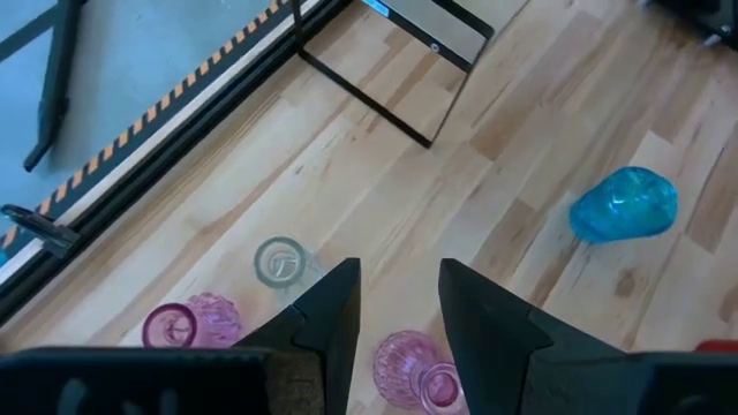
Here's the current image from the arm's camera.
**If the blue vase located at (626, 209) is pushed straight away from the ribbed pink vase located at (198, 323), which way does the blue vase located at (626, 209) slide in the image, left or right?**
right

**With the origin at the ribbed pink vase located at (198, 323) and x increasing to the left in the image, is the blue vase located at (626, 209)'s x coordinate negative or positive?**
negative

